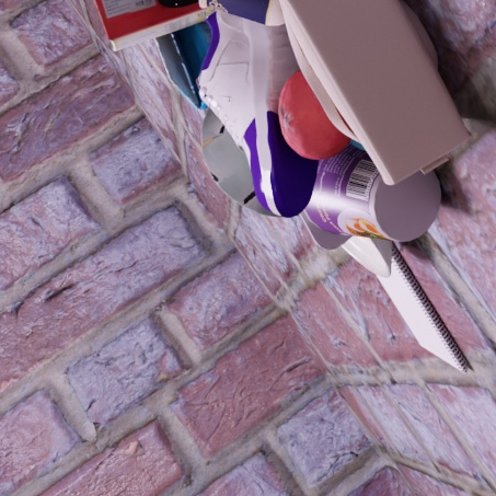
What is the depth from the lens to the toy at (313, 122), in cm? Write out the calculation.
Edge pixels: (286, 80), (340, 153)
Real size across the view ≈ 8.7 cm
Apparent size = √((340 - 286)² + (153 - 80)²) = 91 px
Focal length ≈ 1000 px
Distance from the camera = focal length · real size / apparent size = 1000 · 8.7 / 91 = 95.6 cm
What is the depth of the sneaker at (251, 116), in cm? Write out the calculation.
Edge pixels: (234, 15), (280, 216)
Real size across the view ≈ 20.9 cm
Apparent size = √((280 - 234)² + (216 - 15)²) = 206 px
Distance from the camera = focal length · real size / apparent size = 1000 · 20.9 / 206 = 101.5 cm
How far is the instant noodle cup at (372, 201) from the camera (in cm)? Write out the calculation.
Edge pixels: (314, 181), (436, 219)
Real size across the view ≈ 13.0 cm
Apparent size = √((436 - 314)² + (219 - 181)²) = 128 px
Distance from the camera = focal length · real size / apparent size = 1000 · 13.0 / 128 = 101.6 cm
